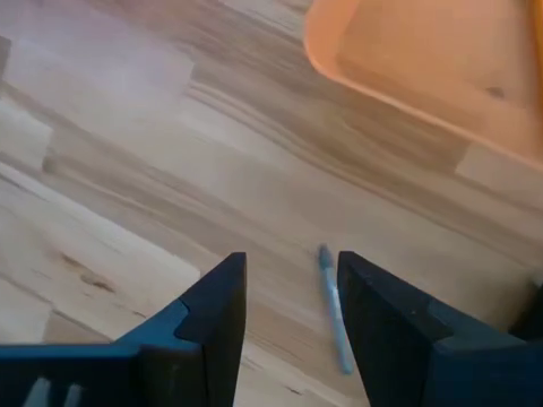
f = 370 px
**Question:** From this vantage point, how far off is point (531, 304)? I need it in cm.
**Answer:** ~20.3cm.

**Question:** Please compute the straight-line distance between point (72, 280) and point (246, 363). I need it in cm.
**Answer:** ~14.8cm.

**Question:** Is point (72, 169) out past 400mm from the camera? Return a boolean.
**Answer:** False

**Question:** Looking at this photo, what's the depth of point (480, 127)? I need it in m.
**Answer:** ~0.209m.

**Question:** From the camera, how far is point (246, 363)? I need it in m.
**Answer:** ~0.263m.

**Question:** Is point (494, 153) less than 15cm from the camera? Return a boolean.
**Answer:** False

